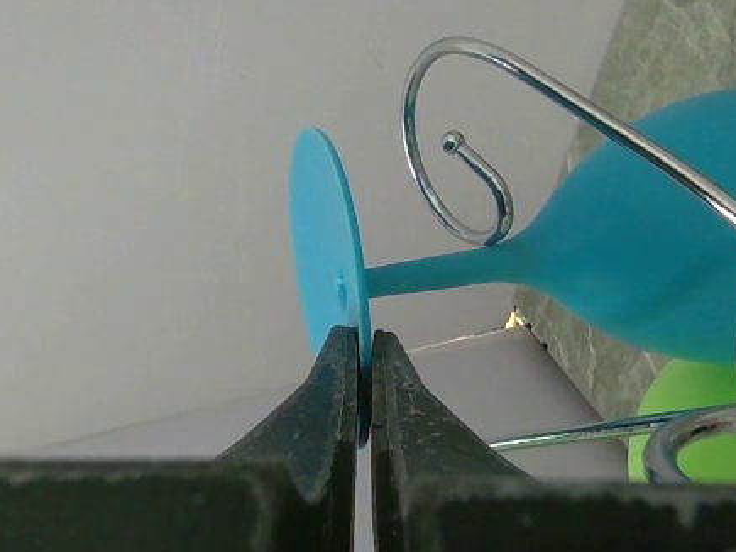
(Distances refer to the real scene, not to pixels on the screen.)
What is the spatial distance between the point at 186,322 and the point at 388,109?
0.765ft

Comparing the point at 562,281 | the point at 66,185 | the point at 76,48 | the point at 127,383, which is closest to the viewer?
the point at 562,281

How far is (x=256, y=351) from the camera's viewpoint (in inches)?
23.44

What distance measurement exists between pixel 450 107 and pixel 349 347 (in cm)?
41.9

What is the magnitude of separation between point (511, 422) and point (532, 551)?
0.637 meters

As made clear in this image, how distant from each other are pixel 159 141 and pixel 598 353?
421 mm

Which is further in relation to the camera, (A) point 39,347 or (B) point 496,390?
(B) point 496,390

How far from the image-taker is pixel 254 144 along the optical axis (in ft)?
1.522

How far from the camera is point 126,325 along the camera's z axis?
1.688 ft

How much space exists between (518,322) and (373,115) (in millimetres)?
341

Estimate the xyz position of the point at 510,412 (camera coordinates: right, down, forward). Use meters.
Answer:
(0.139, 0.133, 0.650)

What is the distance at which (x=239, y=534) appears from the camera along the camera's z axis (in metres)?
0.034

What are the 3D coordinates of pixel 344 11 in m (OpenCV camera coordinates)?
(-0.015, -0.173, 0.428)

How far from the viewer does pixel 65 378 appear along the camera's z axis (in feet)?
1.709

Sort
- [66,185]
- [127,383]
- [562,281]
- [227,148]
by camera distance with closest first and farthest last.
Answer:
[562,281] → [66,185] → [227,148] → [127,383]

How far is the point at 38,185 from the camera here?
41.7 cm

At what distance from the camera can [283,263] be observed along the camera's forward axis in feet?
1.782

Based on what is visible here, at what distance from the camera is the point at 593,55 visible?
0.540 meters

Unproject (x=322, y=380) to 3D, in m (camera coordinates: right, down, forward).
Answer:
(-0.008, 0.017, 0.111)

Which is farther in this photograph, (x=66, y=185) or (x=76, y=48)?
(x=66, y=185)

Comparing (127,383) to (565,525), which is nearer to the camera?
(565,525)

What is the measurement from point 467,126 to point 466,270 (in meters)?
0.401

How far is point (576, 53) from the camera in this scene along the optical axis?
1.742ft
